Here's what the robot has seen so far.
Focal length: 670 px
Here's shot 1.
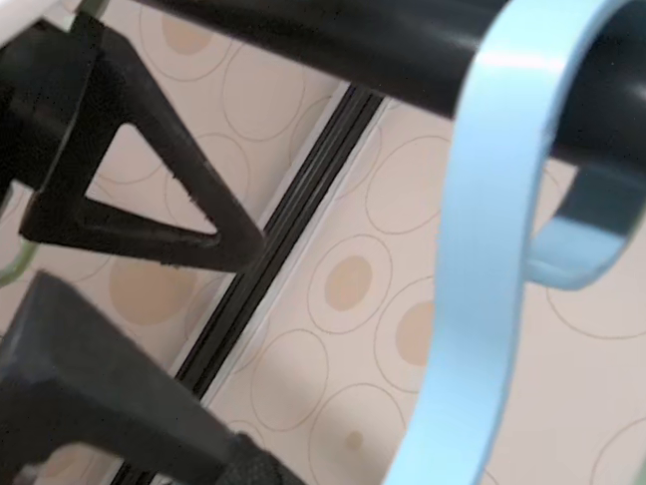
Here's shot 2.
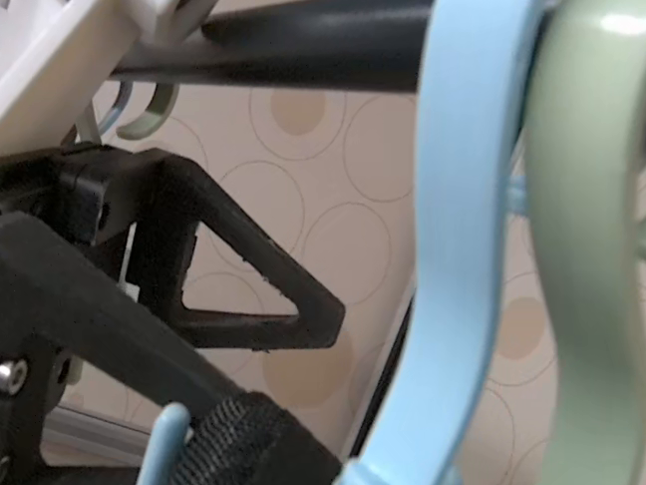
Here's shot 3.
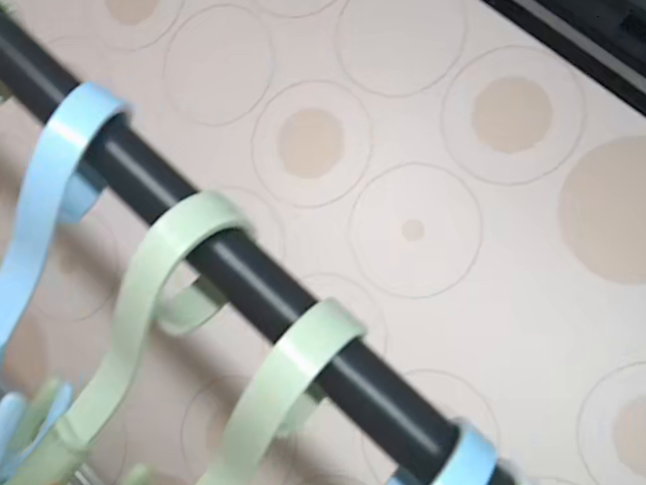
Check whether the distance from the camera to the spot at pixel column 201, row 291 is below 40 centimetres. yep
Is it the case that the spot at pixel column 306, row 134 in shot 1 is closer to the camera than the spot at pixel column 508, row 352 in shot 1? nope
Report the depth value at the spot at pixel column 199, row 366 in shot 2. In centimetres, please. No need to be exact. 13 centimetres
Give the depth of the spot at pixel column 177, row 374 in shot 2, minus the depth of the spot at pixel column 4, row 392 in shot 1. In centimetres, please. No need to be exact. 4 centimetres
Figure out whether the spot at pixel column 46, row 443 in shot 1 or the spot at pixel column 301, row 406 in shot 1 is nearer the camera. the spot at pixel column 46, row 443 in shot 1
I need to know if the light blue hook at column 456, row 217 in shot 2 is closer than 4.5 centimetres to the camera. nope
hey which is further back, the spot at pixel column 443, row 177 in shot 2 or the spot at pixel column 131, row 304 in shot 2 the spot at pixel column 131, row 304 in shot 2
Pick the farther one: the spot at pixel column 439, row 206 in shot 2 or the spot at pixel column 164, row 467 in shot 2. the spot at pixel column 164, row 467 in shot 2
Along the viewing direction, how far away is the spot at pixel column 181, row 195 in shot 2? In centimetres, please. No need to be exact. 23 centimetres
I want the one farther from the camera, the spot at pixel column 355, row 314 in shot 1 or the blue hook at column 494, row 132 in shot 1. the spot at pixel column 355, row 314 in shot 1
